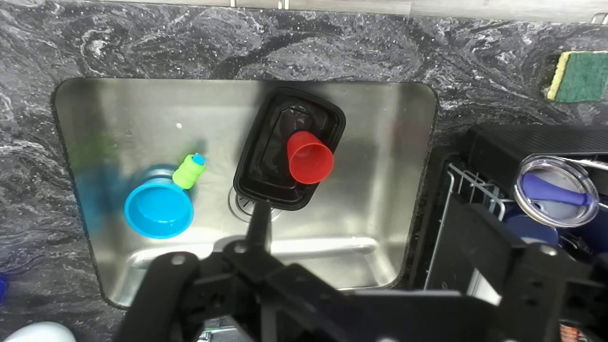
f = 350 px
**If I'm looking through this camera, how far away is the spot at pixel (x=355, y=133)?**
26.4 in

**What's the camera's distance to the spot at pixel (x=469, y=39)?**
19.2 in

**Tell me which of the spot at pixel (x=136, y=111) and the spot at pixel (x=294, y=269) is more distant from the lens.**
The spot at pixel (x=136, y=111)

**Which is closest to the camera between the spot at pixel (x=166, y=296) and the spot at pixel (x=444, y=211)?**
The spot at pixel (x=166, y=296)

